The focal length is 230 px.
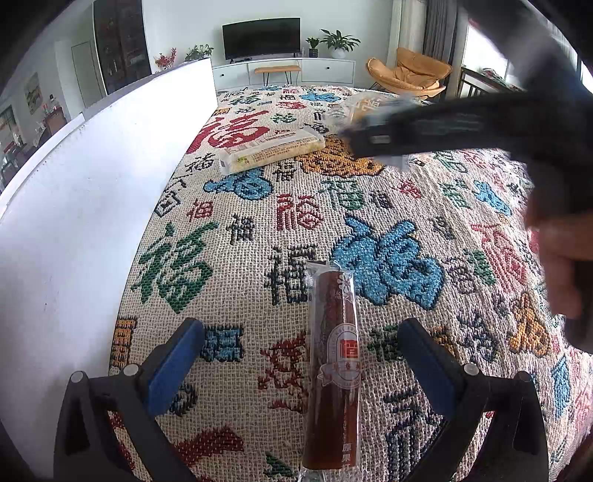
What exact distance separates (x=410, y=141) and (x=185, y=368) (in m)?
0.127

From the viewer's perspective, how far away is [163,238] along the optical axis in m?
0.147

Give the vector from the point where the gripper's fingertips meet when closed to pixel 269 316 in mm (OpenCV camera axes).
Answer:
(-15, -3, -16)

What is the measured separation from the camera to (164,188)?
18.2 cm

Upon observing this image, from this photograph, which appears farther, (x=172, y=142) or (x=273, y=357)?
(x=172, y=142)

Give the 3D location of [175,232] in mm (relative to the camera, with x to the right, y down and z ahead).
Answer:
(-91, -17, 150)

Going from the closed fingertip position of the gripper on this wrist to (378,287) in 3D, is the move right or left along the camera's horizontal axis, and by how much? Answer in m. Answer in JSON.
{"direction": "right", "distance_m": 0.045}

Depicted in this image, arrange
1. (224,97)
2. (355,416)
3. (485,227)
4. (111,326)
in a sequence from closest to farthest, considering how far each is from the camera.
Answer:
(355,416) < (111,326) < (485,227) < (224,97)

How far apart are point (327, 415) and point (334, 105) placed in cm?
39.4

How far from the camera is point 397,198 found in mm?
170

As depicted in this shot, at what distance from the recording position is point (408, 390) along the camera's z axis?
0.090 m

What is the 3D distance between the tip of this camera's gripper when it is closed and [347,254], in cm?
4.7

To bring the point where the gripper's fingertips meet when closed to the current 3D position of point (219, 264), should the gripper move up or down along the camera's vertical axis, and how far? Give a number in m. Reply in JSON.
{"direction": "up", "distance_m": 0.029}

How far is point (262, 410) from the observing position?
0.086 meters

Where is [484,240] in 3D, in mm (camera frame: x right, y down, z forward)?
(157, -12, 146)

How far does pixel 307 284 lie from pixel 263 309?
28mm

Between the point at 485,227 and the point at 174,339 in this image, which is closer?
the point at 174,339

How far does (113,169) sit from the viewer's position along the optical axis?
4.17 inches

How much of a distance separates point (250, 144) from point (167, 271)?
0.133 m

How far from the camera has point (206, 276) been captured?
0.422 ft

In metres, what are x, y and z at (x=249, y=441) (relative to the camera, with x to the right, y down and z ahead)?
(-0.023, 0.085, 0.077)

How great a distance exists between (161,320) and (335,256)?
4.37 inches

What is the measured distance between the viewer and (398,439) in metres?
0.075

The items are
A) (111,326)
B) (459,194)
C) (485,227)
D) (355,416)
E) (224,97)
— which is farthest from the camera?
(224,97)

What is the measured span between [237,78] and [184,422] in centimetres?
282.0

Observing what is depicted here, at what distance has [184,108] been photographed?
20.1cm

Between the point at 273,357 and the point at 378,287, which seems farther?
the point at 378,287
